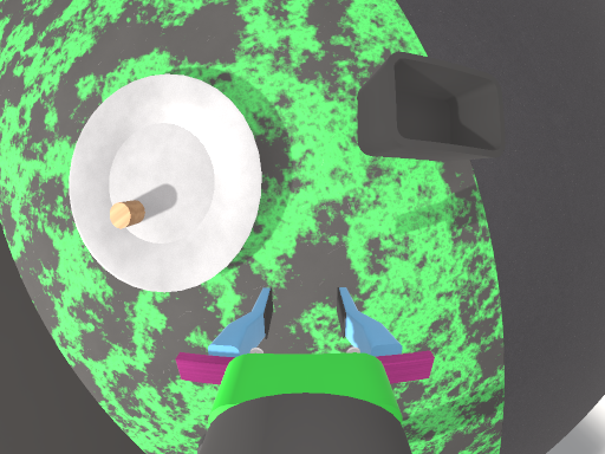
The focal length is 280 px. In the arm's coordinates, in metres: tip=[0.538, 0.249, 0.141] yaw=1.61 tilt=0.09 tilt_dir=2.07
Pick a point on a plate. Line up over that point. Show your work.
Plate: at (174, 179)
Where the gripper would land: (296, 262)
Gap right in the image ≈ -0.101 m
Gap up in the image ≈ 0.073 m
Image right, in the arm's axes = (cos(yaw), sin(yaw)) = (cos(1.61), sin(1.61)) = (-0.039, 0.999)
Image up, in the arm's axes = (-sin(yaw), cos(yaw)) = (-0.999, -0.039)
Move = gap right * image right + gap up * image up = -0.101 * (-0.039, 0.999) + 0.073 * (-0.999, -0.039) = (-0.069, -0.104) m
New position = tip + move = (0.538, 0.249) + (-0.069, -0.104) = (0.469, 0.145) m
Distance to move = sqrt((-0.069)^2 + (-0.104)^2) = 0.125 m
Lined up before moving (within 0.02 m)? 0.125 >= 0.02, so no
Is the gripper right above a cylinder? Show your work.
Cylinder: at (127, 213)
Where the gripper would land: (296, 262)
Gap right in the image ≈ -0.133 m
Gap up in the image ≈ 0.049 m
Image right, in the arm's axes = (cos(yaw), sin(yaw)) = (cos(1.61), sin(1.61)) = (-0.039, 0.999)
Image up, in the arm's axes = (-sin(yaw), cos(yaw)) = (-0.999, -0.039)
Move = gap right * image right + gap up * image up = -0.133 * (-0.039, 0.999) + 0.049 * (-0.999, -0.039) = (-0.044, -0.135) m
New position = tip + move = (0.538, 0.249) + (-0.044, -0.135) = (0.494, 0.114) m
Distance to move = sqrt((-0.044)^2 + (-0.135)^2) = 0.142 m
Lined up (within 0.02 m)? 0.142 >= 0.02, so no
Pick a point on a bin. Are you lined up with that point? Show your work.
Bin: at (430, 111)
Where the gripper would land: (296, 262)
Gap right in the image ≈ 0.122 m
Gap up in the image ≈ 0.133 m
Image right, in the arm's axes = (cos(yaw), sin(yaw)) = (cos(1.61), sin(1.61)) = (-0.039, 0.999)
Image up, in the arm's axes = (-sin(yaw), cos(yaw)) = (-0.999, -0.039)
Move = gap right * image right + gap up * image up = 0.122 * (-0.039, 0.999) + 0.133 * (-0.999, -0.039) = (-0.138, 0.117) m
New position = tip + move = (0.538, 0.249) + (-0.138, 0.117) = (0.400, 0.366) m
Distance to move = sqrt((-0.138)^2 + 0.117^2) = 0.181 m
Lined up (within 0.02 m)? 0.181 >= 0.02, so no
